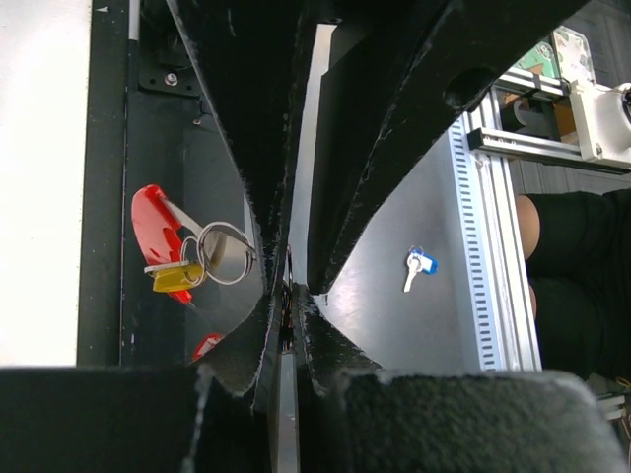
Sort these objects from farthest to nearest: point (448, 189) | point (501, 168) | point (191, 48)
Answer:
point (501, 168)
point (448, 189)
point (191, 48)

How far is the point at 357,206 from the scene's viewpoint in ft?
0.333

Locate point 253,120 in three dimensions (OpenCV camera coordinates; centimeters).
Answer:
(-1.2, -2.2, 8.0)

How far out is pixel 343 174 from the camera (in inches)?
3.91

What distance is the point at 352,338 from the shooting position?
0.513 metres

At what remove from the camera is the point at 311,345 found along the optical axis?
0.090 meters

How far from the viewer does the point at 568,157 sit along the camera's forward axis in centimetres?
77.7

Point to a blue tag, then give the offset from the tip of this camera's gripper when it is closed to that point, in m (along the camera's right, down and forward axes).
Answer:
(430, 265), offset (0.165, 0.020, 0.444)

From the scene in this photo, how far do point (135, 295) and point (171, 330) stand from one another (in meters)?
0.050

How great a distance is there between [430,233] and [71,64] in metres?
0.485

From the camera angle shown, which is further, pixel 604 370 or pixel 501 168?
pixel 604 370

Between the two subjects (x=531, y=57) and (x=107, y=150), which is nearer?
(x=107, y=150)

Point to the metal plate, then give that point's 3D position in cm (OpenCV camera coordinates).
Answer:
[424,336], at (14.2, 13.1, 56.5)

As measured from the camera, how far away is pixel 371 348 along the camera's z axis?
522 mm

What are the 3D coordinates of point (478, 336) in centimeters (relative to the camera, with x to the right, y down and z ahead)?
(22.9, 14.1, 60.9)

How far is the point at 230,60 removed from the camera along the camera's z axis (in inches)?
2.73

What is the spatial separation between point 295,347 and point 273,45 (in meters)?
0.059

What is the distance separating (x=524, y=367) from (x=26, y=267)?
0.647 m

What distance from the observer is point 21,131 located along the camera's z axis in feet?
1.301
